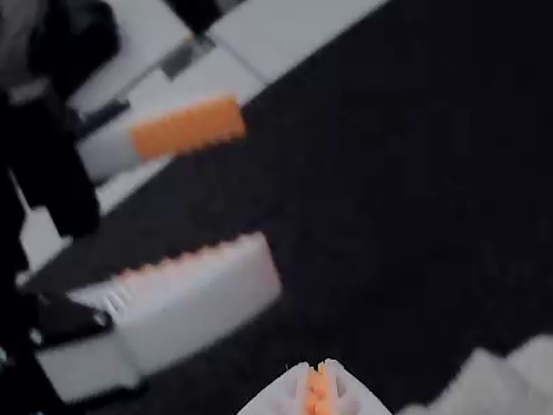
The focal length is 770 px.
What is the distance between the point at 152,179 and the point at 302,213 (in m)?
0.14

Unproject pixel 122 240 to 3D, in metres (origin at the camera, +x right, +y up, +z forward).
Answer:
(-0.084, -0.017, 0.412)

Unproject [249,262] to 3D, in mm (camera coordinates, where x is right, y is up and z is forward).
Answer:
(-6, -12, 173)

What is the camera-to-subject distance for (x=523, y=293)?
23.9 cm

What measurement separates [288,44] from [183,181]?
0.14 m

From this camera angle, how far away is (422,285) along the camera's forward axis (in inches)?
10.53

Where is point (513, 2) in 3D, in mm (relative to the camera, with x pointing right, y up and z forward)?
(119, 106, 360)

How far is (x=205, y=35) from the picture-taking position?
615mm

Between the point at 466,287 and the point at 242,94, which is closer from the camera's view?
the point at 466,287

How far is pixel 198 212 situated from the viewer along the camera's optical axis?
38.5 cm

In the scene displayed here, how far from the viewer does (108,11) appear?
76.8cm

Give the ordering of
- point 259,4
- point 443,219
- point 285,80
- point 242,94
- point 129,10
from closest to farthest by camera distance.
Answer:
point 443,219 < point 285,80 < point 242,94 < point 259,4 < point 129,10

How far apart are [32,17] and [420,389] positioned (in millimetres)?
615

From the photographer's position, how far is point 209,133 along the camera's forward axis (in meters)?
0.26

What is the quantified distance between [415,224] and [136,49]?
0.48 meters

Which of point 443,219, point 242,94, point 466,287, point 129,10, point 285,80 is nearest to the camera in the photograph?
point 466,287

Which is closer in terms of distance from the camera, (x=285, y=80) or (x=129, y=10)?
(x=285, y=80)

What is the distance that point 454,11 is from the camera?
0.38 meters

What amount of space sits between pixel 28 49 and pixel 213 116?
48.2 centimetres

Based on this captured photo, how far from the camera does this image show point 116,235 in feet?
1.37

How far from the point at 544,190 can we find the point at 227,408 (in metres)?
0.14

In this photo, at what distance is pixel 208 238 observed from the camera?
0.36 meters

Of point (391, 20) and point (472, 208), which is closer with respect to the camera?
point (472, 208)
